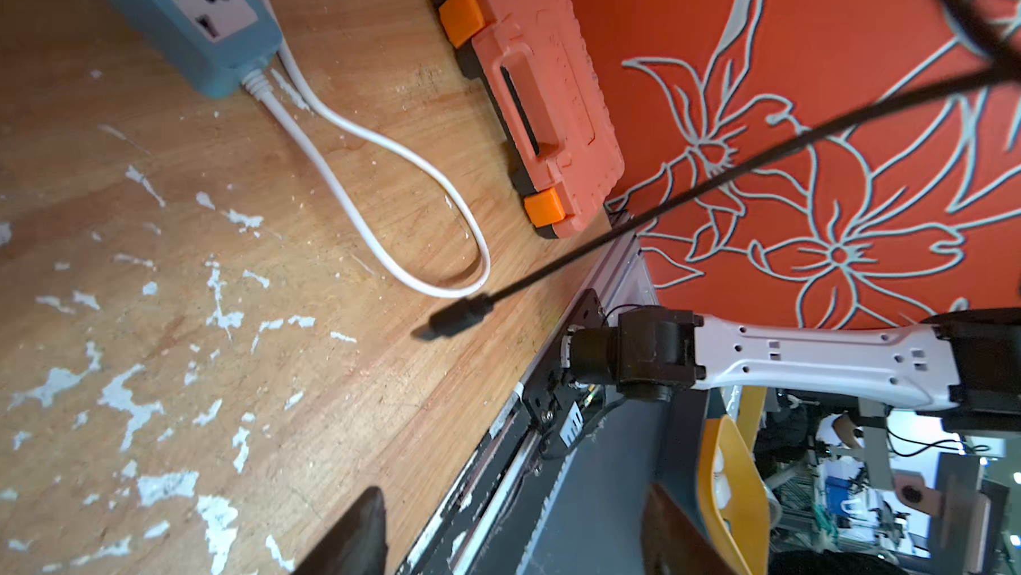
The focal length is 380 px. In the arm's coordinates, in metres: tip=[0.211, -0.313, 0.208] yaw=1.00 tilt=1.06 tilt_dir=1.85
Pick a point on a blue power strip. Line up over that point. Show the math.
Blue power strip: at (185, 3)
Going straight down, the gripper lands at: (255, 442)
Error right in the image ~ -0.070 m
Error up in the image ~ 0.202 m
Image right, in the arm's axes = (cos(yaw), sin(yaw)) = (cos(1.00), sin(1.00)) = (0.540, 0.841)
Image up, in the arm's axes = (-sin(yaw), cos(yaw)) = (-0.841, 0.540)
Move = error right * image right + error up * image up = -0.070 * (0.540, 0.841) + 0.202 * (-0.841, 0.540) = (-0.208, 0.050) m
New position = tip + move = (0.211, -0.313) + (-0.208, 0.050) = (0.003, -0.263) m
Distance to move = sqrt((-0.208)**2 + 0.050**2) = 0.214 m
Lined up to begin with (within 0.02 m)? 0.214 >= 0.02, so no
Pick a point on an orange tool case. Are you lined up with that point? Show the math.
Orange tool case: at (502, 5)
Going straight down, the gripper lands at: (255, 442)
Error right in the image ~ 0.134 m
Error up in the image ~ 0.354 m
Image right, in the arm's axes = (cos(yaw), sin(yaw)) = (cos(1.00), sin(1.00)) = (0.540, 0.841)
Image up, in the arm's axes = (-sin(yaw), cos(yaw)) = (-0.841, 0.540)
Move = error right * image right + error up * image up = 0.134 * (0.540, 0.841) + 0.354 * (-0.841, 0.540) = (-0.225, 0.304) m
New position = tip + move = (0.211, -0.313) + (-0.225, 0.304) = (-0.014, -0.009) m
Distance to move = sqrt((-0.225)**2 + 0.304**2) = 0.378 m
Lined up (within 0.02 m)? 0.378 >= 0.02, so no
